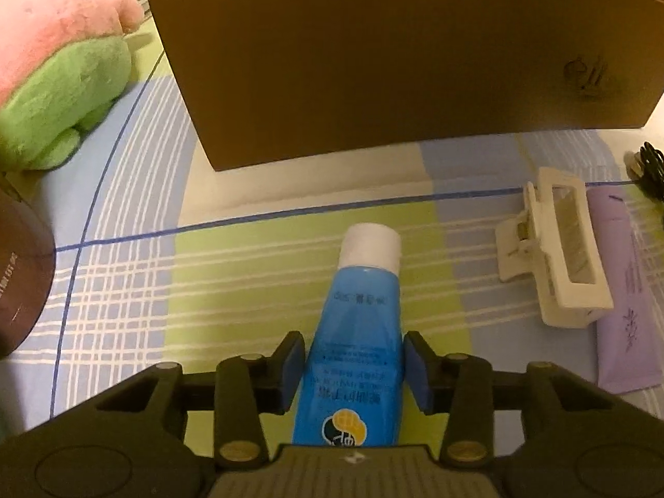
- in the photo, does the white cap located at (369, 245) have to go down or up to get to the brown box located at (308, 34)?
- up
- Is the width of the white cap located at (369, 245) greater than 1 centimetre? Write 1 for yes and 0 for no.
- 1
